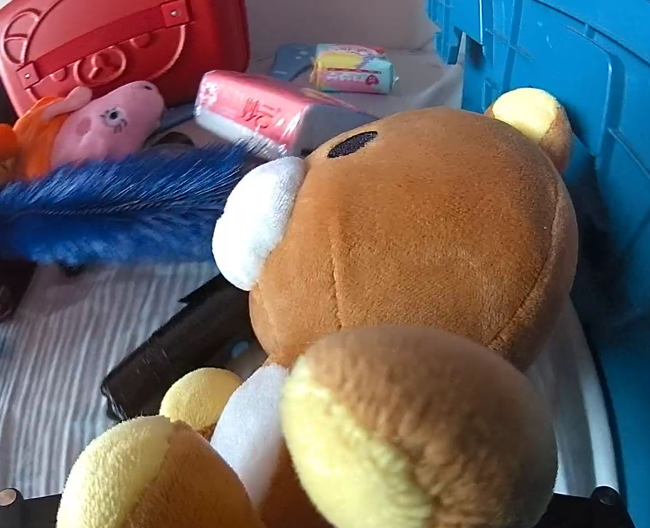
Query: How far into the scene is the point at (62,422), counting from the camera?
Result: approximately 15 centimetres
Query: Between the point at (33,394) and the point at (188,345), how far is it?
Result: approximately 14 centimetres
Query: Hey, which is nearer the camera, the point at (41,348) or the point at (375,147)?
Result: the point at (375,147)
Query: Estimate, in the real 3D scene, the distance from the point at (62,422) to the point at (309,330).
Result: approximately 18 centimetres
Query: farther from camera: the point at (309,330) or the point at (188,345)?
Result: the point at (188,345)
Query: distance the point at (375,147) and the point at (41,348)
Result: approximately 24 centimetres
Query: Camera distance of the point at (33,394)?
Result: approximately 15 centimetres
Query: Let me know whether the point at (38,441) is farther from the camera than 9 centimetres. (yes/no)
Result: yes
